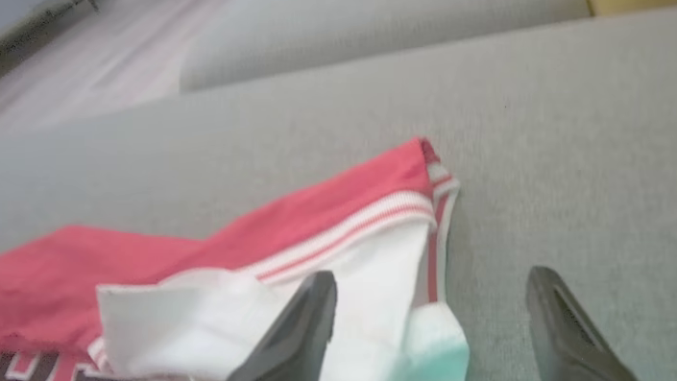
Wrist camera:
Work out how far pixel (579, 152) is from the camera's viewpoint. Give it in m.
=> That's 0.231 metres.
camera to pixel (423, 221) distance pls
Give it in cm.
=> It's roughly 19.1 centimetres from the lens.
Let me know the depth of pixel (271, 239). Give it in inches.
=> Approximately 8.8 inches.
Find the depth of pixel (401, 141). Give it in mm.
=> About 288 millimetres.
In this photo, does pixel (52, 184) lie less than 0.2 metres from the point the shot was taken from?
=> Nope
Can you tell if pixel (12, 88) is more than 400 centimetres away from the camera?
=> Nope
